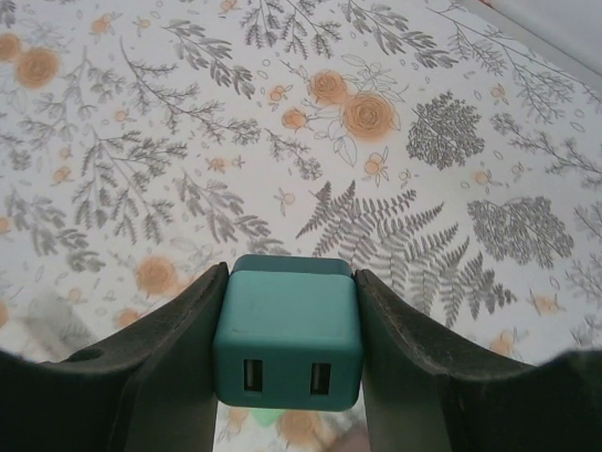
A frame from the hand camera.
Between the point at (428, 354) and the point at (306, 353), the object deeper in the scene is the point at (306, 353).
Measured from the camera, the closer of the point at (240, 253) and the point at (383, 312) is the point at (383, 312).
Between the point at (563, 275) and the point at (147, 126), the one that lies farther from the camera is the point at (147, 126).
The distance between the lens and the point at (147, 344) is 0.08 m.
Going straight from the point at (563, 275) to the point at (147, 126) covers 0.34 m.
